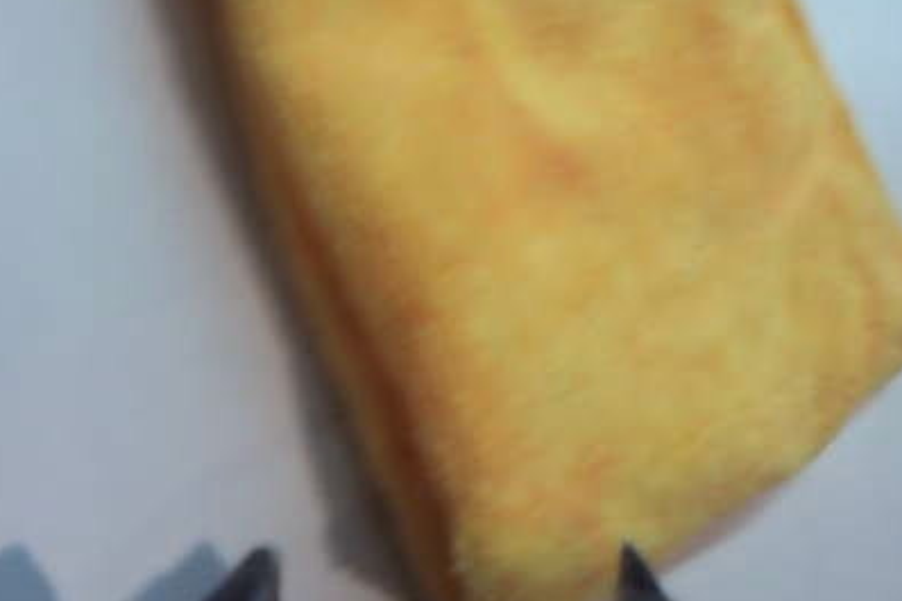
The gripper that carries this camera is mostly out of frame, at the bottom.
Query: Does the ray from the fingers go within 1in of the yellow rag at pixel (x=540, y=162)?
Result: Yes
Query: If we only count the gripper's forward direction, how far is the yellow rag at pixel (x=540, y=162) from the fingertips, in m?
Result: About 0.105m
